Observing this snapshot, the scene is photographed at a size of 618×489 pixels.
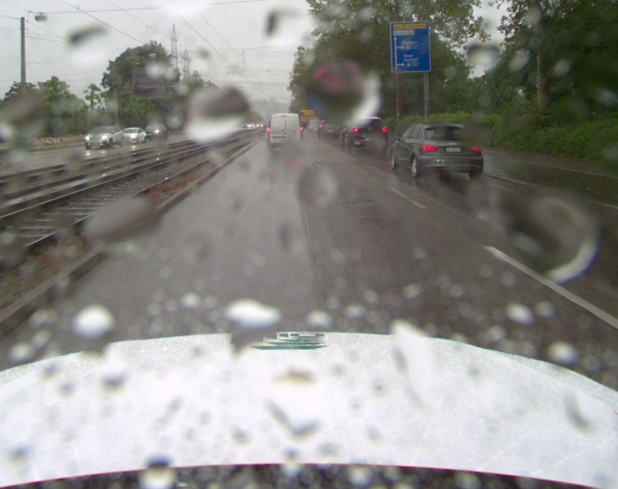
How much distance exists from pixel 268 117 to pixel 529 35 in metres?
11.6

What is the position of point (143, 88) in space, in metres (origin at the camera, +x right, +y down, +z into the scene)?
(-19.40, -17.75, 63.70)

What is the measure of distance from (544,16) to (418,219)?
20388 mm

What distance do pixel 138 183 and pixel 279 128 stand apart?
10378 mm

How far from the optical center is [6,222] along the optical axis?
31.3 feet

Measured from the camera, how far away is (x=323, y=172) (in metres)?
15.7

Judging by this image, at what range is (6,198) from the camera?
491 inches

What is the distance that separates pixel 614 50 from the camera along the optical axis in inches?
855

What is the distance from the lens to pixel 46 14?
98.0 ft

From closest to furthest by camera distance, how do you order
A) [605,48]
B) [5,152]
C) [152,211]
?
[152,211], [605,48], [5,152]

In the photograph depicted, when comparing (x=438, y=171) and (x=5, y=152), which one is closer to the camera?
(x=438, y=171)

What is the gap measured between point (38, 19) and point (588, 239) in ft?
104

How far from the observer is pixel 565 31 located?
2224 centimetres

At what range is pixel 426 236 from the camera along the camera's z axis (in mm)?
7669

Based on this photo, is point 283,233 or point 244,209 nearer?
point 283,233

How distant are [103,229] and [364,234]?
3.65 meters

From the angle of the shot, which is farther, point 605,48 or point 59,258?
point 605,48

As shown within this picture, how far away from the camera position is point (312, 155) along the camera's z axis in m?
24.0

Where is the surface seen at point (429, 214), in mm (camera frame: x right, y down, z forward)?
(1857, -509, 9282)

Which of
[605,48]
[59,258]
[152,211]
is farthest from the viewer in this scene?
[605,48]

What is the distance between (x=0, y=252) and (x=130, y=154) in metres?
23.6

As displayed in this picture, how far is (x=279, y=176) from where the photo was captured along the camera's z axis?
2543cm

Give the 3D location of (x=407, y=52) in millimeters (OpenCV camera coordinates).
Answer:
(6662, -12782, 37690)
